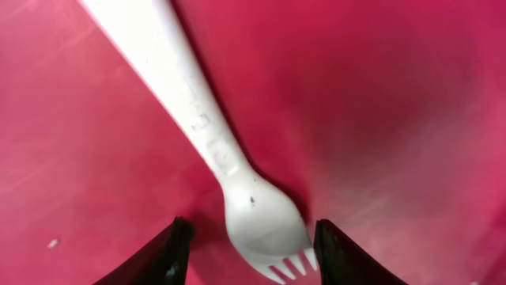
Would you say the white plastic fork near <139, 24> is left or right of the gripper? left
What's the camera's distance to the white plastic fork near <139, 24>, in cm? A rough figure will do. 7
